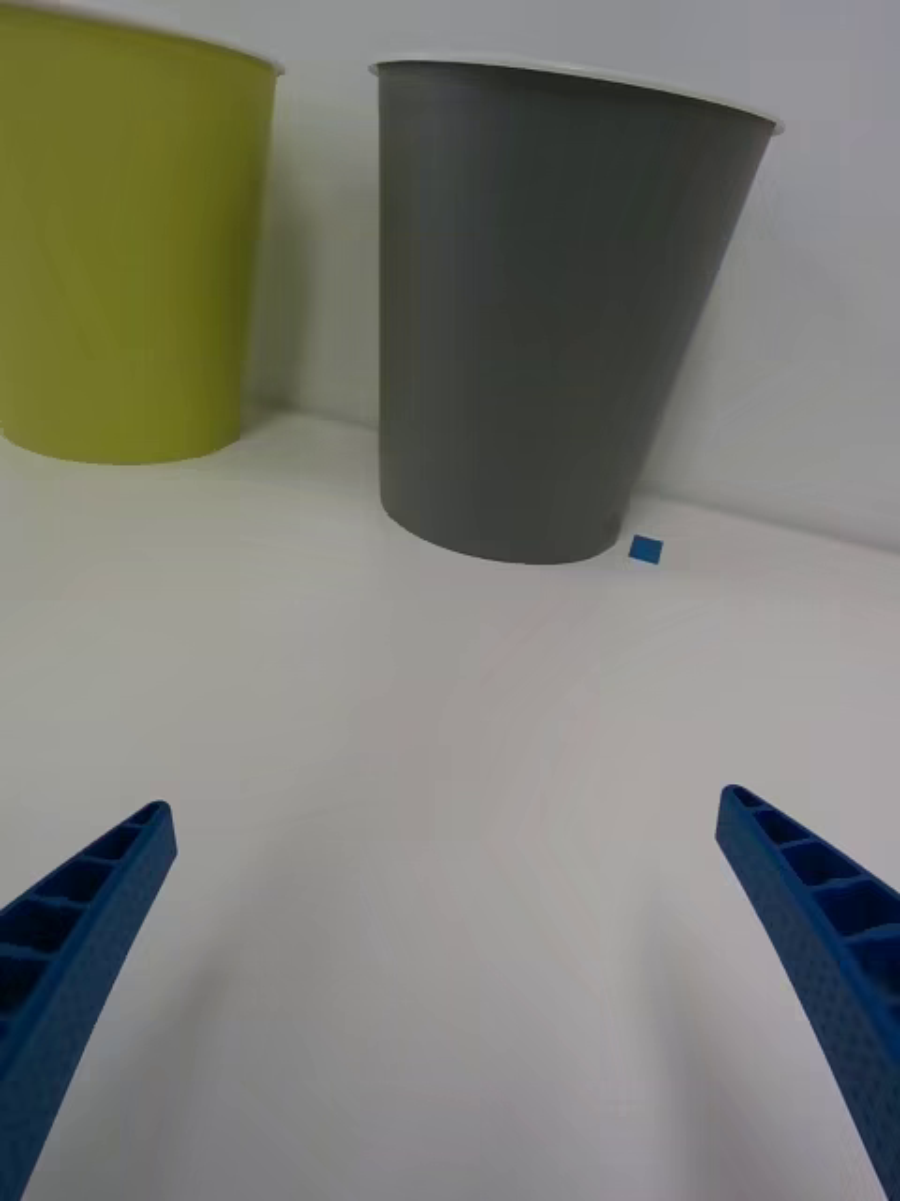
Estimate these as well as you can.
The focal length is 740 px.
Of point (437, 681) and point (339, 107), point (339, 107) is higher.
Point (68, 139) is 17.6 cm above the table.
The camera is 18.3 cm above the table.
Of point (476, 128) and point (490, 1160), point (476, 128) is higher.
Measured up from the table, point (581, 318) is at 13.6 cm.
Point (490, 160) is 19.4 cm above the table.
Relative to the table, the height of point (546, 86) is 22.1 cm.
